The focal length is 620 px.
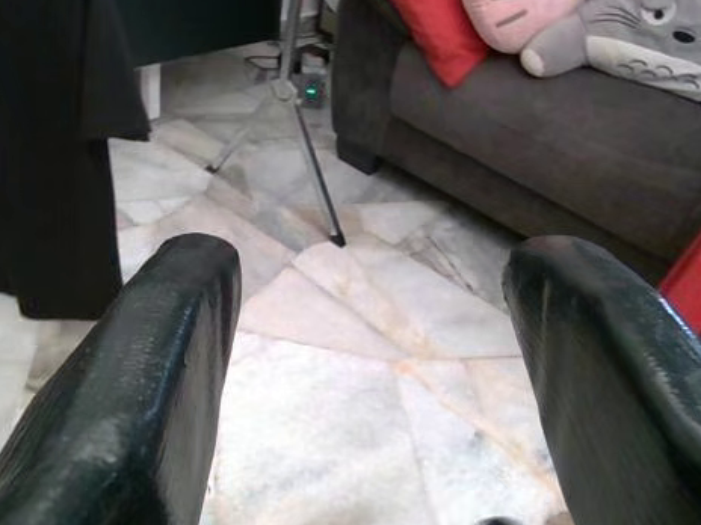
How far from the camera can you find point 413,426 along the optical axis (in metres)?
1.045

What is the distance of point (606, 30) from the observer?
4.095 feet

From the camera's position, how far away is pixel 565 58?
4.123 ft

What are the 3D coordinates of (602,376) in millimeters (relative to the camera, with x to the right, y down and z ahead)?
(28, 13, 70)

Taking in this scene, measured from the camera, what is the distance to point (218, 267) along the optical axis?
0.287ft

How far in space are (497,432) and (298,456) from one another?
350 mm

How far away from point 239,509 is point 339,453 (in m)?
0.176

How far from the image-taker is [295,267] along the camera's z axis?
1287mm

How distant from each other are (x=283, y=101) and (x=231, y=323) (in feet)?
3.982

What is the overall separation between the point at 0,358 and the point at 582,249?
109.0 cm

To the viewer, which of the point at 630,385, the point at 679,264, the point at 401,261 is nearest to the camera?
the point at 630,385

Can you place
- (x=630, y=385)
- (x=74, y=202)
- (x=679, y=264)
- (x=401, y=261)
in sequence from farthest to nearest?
(x=401, y=261), (x=679, y=264), (x=74, y=202), (x=630, y=385)

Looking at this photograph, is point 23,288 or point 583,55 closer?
point 23,288

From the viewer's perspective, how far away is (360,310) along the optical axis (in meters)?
1.227

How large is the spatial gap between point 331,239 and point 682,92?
0.794 meters

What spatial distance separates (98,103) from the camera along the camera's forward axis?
0.709m

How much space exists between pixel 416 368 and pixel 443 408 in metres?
0.090

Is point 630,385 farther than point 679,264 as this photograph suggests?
No

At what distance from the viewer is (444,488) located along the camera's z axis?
3.188 ft

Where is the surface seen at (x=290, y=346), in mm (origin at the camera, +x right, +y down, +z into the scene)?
(-110, 151, 1122)

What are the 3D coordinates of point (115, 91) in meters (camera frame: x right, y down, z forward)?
(-0.281, -0.204, 0.708)

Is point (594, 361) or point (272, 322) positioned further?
point (272, 322)

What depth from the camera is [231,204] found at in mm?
1421
